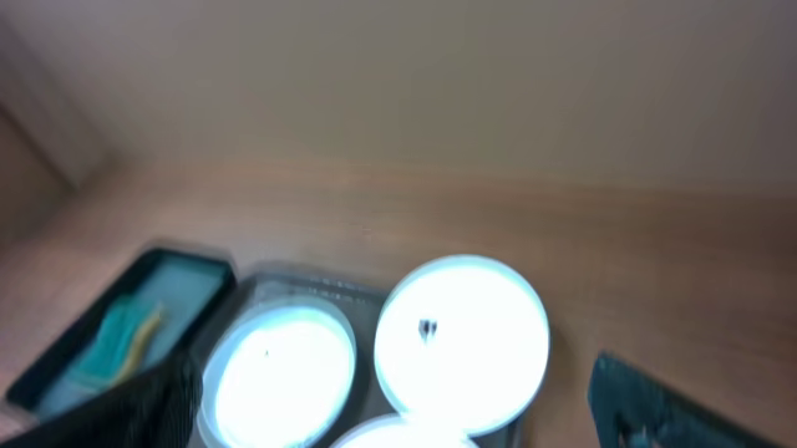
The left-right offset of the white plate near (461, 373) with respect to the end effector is 2.7 inches to the right.
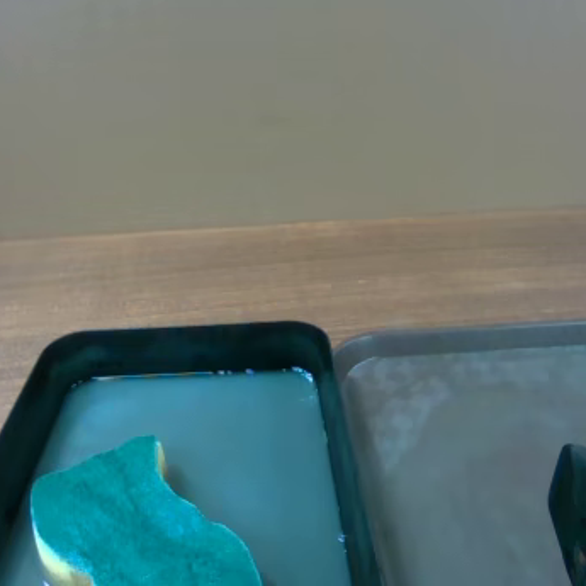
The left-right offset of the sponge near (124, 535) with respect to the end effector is 2.6 inches to the left.
